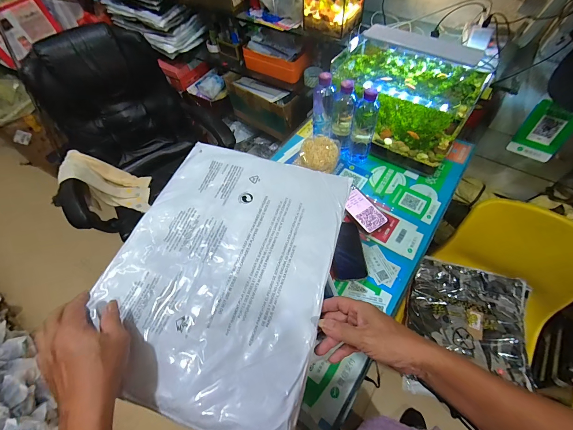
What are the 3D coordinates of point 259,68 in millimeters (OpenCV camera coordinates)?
(-127, -693, 1261)

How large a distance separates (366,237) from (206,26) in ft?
4.603

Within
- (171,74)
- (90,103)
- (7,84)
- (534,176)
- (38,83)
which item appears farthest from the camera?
(7,84)

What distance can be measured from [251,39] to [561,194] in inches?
54.74

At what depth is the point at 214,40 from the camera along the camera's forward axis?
1.411 meters

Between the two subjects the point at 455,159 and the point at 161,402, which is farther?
the point at 455,159

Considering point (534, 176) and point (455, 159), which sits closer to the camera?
point (455, 159)

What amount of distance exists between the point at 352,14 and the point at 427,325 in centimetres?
107.1

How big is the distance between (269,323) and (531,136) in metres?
1.023

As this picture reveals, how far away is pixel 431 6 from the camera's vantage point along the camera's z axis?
2.898 feet

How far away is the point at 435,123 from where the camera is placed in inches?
25.74

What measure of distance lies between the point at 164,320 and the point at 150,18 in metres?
1.514

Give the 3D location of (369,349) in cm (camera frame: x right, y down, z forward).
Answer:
(10.0, 16.2, 32.2)

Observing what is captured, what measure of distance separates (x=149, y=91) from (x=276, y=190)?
1.124 m

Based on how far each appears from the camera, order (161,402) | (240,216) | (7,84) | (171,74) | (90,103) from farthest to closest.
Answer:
(7,84), (171,74), (90,103), (240,216), (161,402)

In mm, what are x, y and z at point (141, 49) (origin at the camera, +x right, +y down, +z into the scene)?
(-630, -721, 1159)

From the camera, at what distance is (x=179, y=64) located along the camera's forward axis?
59.12 inches

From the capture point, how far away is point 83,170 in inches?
47.03

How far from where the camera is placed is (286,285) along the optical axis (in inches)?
16.18

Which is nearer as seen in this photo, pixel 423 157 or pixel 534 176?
pixel 423 157

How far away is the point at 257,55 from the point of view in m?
1.216

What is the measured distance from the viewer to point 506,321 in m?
0.875

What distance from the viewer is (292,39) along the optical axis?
3.802ft
